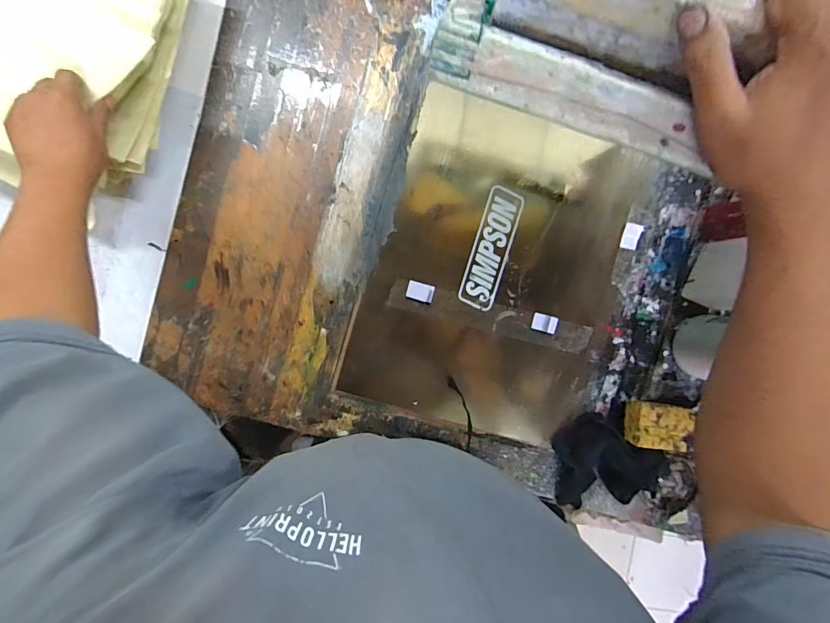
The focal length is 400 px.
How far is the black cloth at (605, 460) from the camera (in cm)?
65.4
